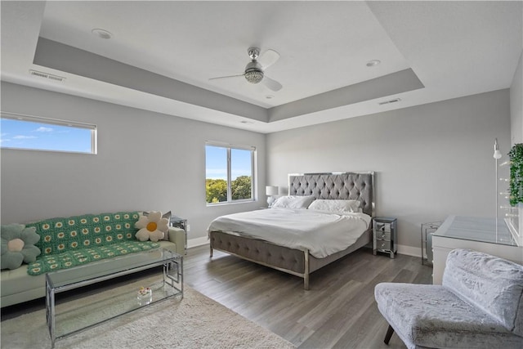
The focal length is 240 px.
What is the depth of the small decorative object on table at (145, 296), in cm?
259.5
